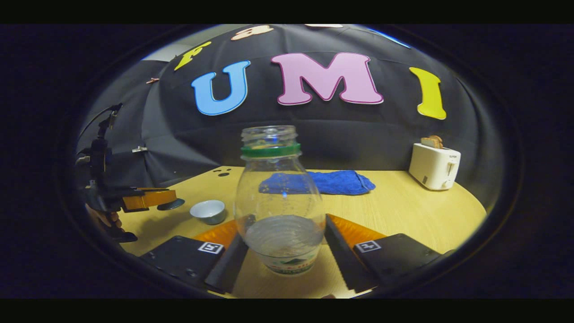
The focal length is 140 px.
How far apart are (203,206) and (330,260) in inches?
12.35

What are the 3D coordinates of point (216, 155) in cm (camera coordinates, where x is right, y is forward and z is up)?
(-39.8, 68.7, 10.5)

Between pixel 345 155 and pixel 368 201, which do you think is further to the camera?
pixel 345 155

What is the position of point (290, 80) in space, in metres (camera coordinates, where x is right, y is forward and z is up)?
(0.011, 0.381, 0.378)

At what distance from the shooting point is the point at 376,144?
1.471ft

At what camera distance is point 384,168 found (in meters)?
0.500

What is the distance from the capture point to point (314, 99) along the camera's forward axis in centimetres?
41.6

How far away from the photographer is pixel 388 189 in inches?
13.11

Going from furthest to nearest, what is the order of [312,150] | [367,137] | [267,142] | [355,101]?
[312,150], [367,137], [355,101], [267,142]

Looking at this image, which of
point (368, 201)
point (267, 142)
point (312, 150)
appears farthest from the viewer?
point (312, 150)

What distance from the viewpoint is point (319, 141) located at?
519mm

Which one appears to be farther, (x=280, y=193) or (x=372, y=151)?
(x=372, y=151)

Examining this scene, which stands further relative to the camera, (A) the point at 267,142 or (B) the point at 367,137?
(B) the point at 367,137

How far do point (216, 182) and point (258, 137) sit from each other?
530 mm

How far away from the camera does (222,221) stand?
0.267 metres

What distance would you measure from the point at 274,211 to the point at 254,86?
1.793 feet

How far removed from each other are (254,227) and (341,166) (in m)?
0.550

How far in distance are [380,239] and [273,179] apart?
0.319 ft

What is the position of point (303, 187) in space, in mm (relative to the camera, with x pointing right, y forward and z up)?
(10, 86, -11)

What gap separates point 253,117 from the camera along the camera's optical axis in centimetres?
51.0

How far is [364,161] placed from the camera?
51.4cm

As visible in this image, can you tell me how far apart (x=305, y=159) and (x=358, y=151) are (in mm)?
232

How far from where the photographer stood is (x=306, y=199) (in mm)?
86
